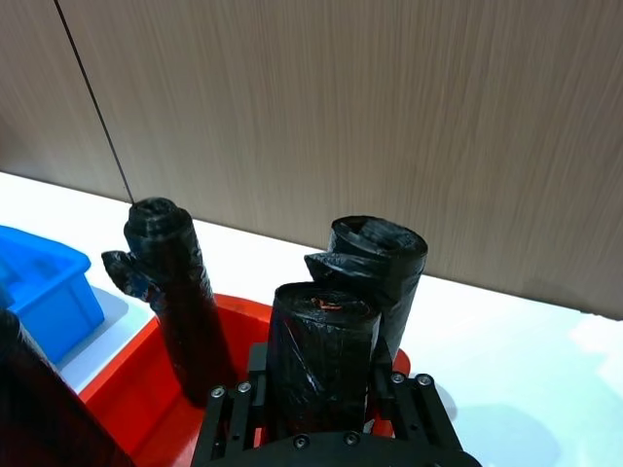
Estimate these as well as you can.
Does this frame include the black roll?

yep

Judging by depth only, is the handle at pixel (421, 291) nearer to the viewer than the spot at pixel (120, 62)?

handle not found

